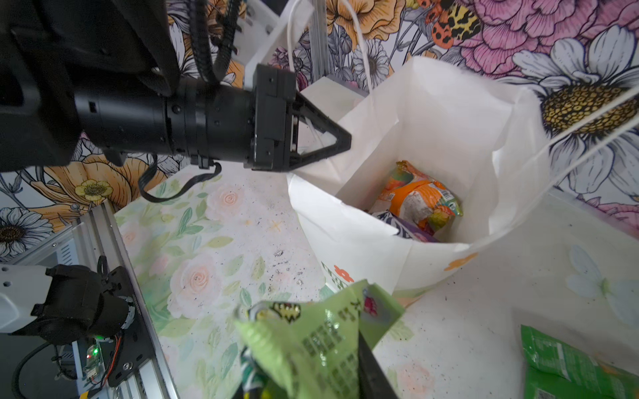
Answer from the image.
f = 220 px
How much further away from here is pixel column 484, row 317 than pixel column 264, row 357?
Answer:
11.1in
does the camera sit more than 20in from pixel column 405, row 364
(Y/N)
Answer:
N
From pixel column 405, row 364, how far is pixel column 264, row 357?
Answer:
13.7in
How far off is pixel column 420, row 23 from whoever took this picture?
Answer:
18.6in
